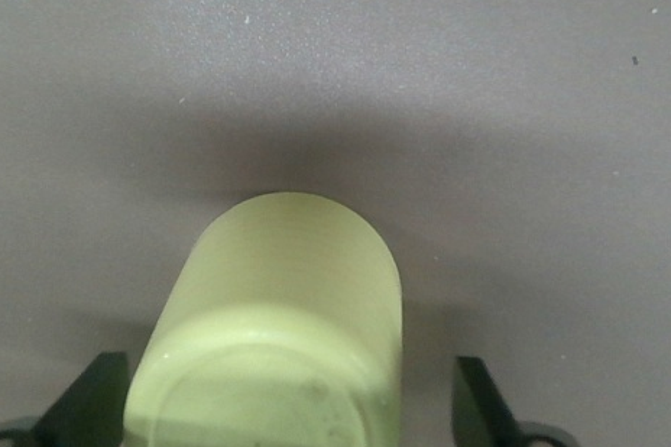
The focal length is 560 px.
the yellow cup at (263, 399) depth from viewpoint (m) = 0.109
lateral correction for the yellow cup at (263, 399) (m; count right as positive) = -0.003
